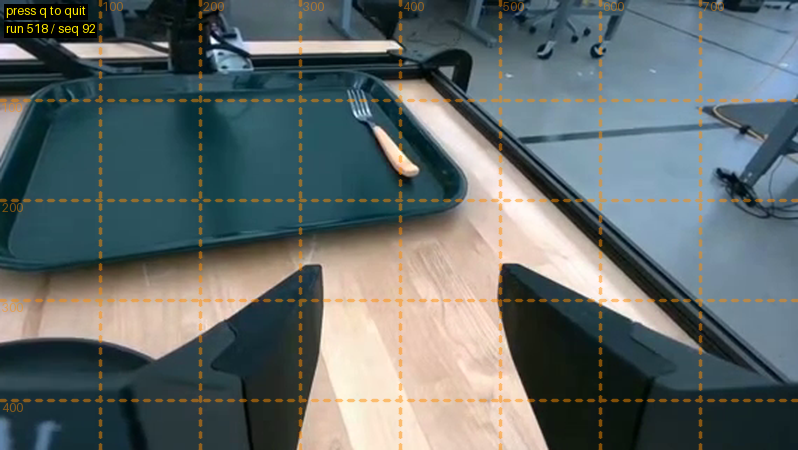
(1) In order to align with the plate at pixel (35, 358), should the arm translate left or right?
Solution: The side of the gripper that the plate at pixel (35, 358) is on is the left.
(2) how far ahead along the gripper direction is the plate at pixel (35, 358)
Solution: The forward distance from the fingertips along the gripper's pointing direction to the plate at pixel (35, 358) is 12.6 centimetres.
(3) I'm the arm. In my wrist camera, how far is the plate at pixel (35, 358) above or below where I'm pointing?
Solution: In the tool frame, the up-or-down offset from the tool line to the plate at pixel (35, 358) is 12.9 centimetres down.
